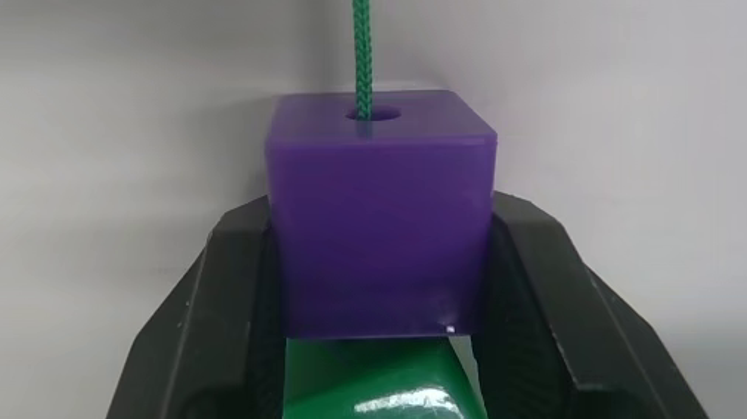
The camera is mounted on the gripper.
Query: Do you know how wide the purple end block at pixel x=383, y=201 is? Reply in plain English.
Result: 28 mm wide.
